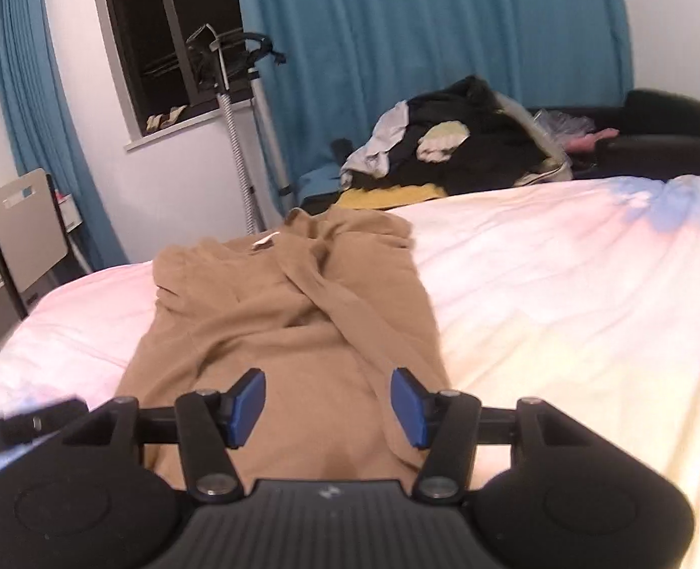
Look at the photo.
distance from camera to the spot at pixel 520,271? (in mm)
Roughly 379 millimetres from the viewpoint.
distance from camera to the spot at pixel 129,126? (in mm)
Roughly 1430 millimetres from the viewpoint.
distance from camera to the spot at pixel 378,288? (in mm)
Roughly 382 millimetres from the viewpoint.
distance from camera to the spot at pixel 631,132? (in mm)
Roughly 1191 millimetres from the viewpoint.
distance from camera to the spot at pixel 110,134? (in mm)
Roughly 1417 millimetres from the viewpoint.
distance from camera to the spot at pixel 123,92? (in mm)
Roughly 1370 millimetres from the viewpoint.
